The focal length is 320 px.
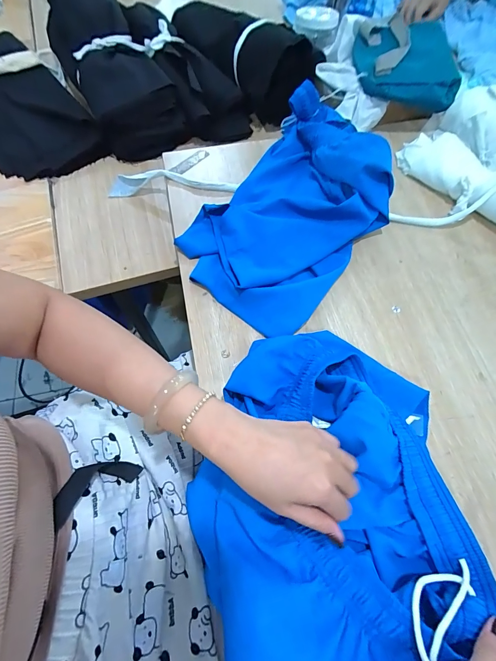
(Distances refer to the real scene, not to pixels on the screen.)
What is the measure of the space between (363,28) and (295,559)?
2.820 ft

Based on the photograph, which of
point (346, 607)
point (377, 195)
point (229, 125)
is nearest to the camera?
point (346, 607)

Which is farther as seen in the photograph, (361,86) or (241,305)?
(361,86)

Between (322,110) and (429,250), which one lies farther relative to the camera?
(322,110)

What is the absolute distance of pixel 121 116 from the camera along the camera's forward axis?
2.007 feet

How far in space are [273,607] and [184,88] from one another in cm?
81.4

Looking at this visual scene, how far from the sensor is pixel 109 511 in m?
0.327

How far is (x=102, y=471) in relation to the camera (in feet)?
1.136

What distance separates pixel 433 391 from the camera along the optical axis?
1.386ft

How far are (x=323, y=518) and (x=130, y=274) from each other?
452 millimetres

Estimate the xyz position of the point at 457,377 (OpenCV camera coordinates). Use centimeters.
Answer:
(28.0, 6.2, 43.1)

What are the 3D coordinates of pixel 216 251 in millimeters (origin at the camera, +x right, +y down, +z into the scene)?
(-49, -123, 502)

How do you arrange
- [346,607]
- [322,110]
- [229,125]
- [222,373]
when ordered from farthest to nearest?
[229,125] → [322,110] → [222,373] → [346,607]

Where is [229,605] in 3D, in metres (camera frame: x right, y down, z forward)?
(-0.017, 0.255, 0.300)

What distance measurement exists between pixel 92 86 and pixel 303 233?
567mm

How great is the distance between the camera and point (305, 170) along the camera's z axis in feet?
1.832

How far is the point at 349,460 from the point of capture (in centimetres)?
30.4

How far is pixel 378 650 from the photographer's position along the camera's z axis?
0.274 m

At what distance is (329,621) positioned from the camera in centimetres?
27.8

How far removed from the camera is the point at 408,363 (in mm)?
441

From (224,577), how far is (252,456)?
0.482ft

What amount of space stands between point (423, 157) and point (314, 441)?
55.3 centimetres

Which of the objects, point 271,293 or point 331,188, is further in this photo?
point 331,188
